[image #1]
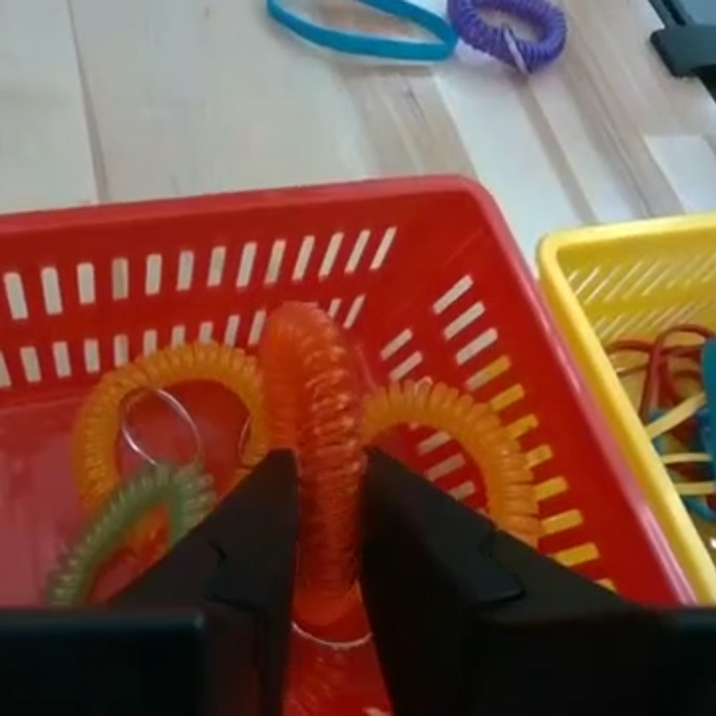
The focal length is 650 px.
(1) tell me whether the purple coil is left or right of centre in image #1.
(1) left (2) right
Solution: 2
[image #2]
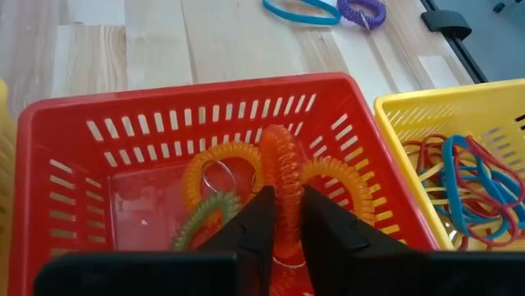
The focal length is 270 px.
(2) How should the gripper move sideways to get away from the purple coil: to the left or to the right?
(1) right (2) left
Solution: 2
